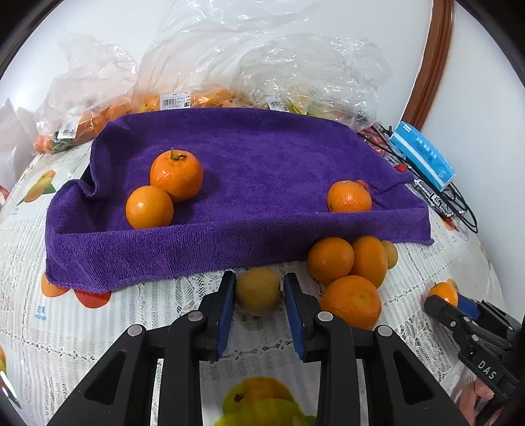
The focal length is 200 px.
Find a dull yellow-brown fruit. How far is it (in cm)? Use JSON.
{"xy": [258, 291], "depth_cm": 10.2}
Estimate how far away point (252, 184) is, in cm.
18.5
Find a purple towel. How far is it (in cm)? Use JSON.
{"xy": [249, 157], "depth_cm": 21.6}
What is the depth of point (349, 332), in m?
0.065
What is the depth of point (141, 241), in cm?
9.5
